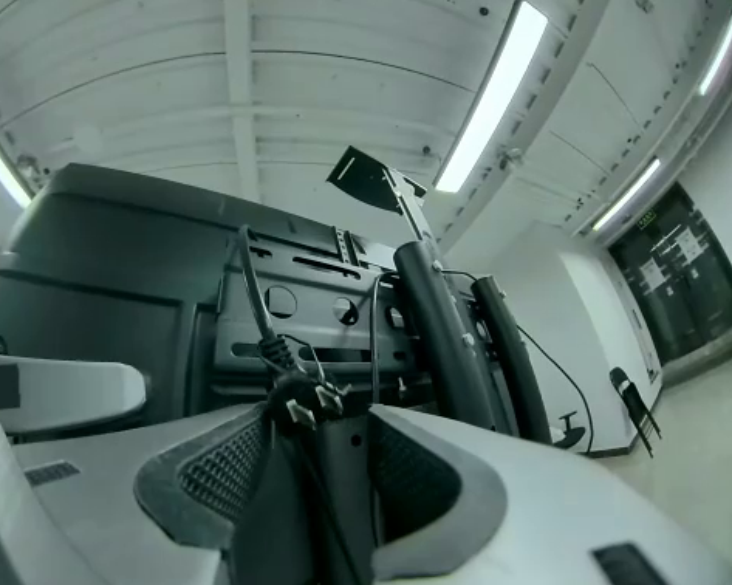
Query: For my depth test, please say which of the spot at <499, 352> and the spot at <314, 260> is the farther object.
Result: the spot at <499, 352>
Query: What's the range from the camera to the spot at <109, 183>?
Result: about 205 millimeters
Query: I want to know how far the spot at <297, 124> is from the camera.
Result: about 1251 millimeters
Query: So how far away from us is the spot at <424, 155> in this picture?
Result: about 1667 millimeters
